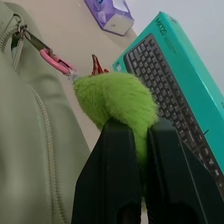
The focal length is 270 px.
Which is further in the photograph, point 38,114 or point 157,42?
point 157,42

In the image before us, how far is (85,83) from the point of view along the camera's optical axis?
103mm

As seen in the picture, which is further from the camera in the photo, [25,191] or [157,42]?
[157,42]

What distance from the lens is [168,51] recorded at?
1.544ft

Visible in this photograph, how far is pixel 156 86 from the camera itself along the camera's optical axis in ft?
1.560

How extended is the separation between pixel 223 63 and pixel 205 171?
2.097ft

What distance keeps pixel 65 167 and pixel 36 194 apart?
0.72 inches

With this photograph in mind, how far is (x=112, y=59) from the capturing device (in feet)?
2.004

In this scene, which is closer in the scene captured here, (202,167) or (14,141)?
(202,167)

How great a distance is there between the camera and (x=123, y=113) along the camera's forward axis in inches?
3.21

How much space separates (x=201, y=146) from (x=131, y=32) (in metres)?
0.493

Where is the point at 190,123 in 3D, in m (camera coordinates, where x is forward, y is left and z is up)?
(0.409, -0.118, -0.017)

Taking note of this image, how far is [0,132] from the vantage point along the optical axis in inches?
4.26

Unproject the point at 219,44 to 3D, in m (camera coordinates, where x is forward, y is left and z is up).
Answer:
(0.652, -0.262, 0.164)

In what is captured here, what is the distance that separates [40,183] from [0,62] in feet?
0.200

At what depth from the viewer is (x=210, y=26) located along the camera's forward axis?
0.664 m

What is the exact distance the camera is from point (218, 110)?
1.260ft
